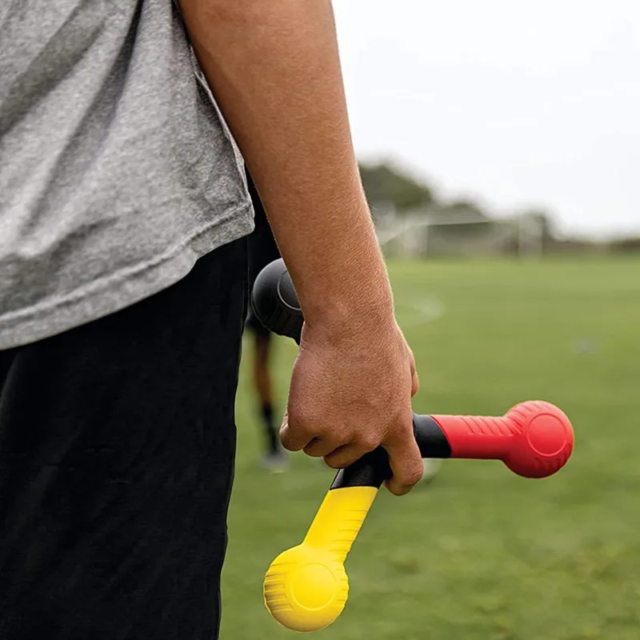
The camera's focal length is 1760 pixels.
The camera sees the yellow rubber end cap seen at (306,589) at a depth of 1.5 m.
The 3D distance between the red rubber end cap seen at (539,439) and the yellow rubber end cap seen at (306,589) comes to 0.3 m.
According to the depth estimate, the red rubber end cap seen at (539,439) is 1.6 m from the camera.
